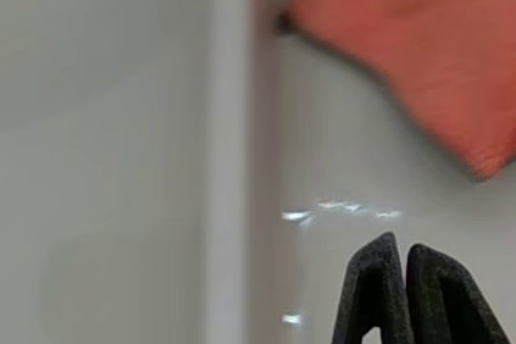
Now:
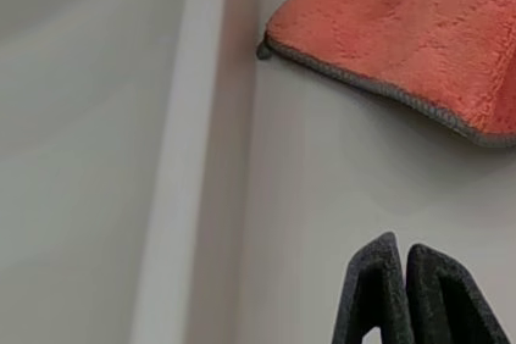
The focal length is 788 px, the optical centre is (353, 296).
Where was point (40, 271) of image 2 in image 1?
[97, 243]
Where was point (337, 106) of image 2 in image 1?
[357, 89]
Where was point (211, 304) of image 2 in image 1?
[259, 343]
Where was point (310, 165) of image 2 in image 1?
[334, 157]
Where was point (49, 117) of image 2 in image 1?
[79, 68]
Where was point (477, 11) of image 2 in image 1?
[491, 62]
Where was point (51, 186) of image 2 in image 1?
[93, 150]
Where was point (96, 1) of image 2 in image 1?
out of view
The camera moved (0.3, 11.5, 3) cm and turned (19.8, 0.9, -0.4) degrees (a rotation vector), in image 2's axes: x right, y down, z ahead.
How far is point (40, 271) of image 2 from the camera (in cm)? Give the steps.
Match in image 1: (97, 243)
Lens distortion: small
With the camera's turn undone = (97, 243) rotated by (-19.8, -0.9, 0.4) degrees = (73, 520)
Shift in y = 520 - 271 = 249 px
Pixels from centre = 520 - 296 = 224 px
Depth = (focal length × move down - pixels from centre × move ahead) / shift = (788 × 11.5 - 224 × 3) / 249 = (9062 - 672) / 249 = 8390 / 249 = 33.7 cm
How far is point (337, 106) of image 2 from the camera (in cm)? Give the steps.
Match in image 1: (357, 89)
Lens distortion: small
With the camera's turn undone = (357, 89) rotated by (-19.8, -0.9, 0.4) degrees = (345, 366)
Shift in y = 366 - 106 = 260 px
Pixels from centre = 366 - 296 = 70 px
Depth = (focal length × move down - pixels from centre × move ahead) / shift = (788 × 11.5 - 70 × 3) / 260 = (9062 - 210) / 260 = 8852 / 260 = 34.0 cm
